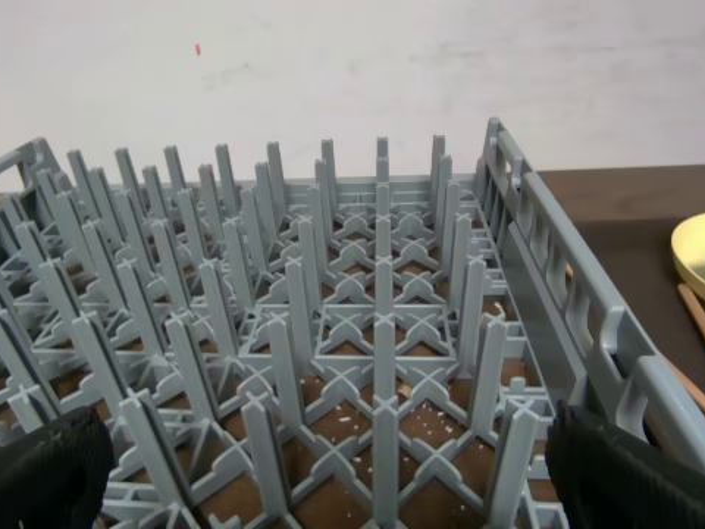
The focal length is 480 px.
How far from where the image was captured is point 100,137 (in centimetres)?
58.2

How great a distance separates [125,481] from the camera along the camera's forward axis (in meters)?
0.252

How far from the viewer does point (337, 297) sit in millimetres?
369

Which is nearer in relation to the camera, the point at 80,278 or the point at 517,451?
the point at 517,451

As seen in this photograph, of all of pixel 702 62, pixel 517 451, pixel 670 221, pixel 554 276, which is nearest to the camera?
pixel 517 451

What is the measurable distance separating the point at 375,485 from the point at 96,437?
0.149 meters

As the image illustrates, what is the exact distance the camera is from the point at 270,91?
0.553m

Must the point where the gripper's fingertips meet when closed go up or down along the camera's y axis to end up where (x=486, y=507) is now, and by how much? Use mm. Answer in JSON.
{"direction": "down", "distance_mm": 77}

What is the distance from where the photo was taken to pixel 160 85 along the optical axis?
0.550 meters

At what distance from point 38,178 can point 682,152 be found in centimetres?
72.7

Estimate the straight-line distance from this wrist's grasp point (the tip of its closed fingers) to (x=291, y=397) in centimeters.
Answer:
17.2

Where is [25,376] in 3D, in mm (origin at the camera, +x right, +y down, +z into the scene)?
(-187, 64, 259)

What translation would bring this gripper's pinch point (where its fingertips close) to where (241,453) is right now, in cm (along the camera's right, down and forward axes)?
(-5.2, 6.7, 15.5)

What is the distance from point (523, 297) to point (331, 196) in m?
0.215

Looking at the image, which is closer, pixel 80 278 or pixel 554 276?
pixel 554 276

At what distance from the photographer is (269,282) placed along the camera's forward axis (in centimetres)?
40.1

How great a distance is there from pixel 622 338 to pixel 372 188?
320 mm

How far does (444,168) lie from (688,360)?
229mm

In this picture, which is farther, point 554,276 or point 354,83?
point 354,83

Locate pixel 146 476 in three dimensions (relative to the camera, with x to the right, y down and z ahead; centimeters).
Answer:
(-11.2, 11.5, 25.1)

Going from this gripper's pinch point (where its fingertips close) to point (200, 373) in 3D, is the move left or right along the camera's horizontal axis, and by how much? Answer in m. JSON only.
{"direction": "left", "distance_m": 0.076}

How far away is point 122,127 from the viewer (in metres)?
0.575

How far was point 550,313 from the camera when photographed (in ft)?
0.958

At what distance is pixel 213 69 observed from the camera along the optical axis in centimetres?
54.0

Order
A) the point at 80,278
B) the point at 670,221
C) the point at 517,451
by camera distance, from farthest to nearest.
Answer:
1. the point at 670,221
2. the point at 80,278
3. the point at 517,451

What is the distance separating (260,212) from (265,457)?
0.277 meters

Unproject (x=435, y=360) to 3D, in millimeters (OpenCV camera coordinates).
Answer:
(53, 62, 311)
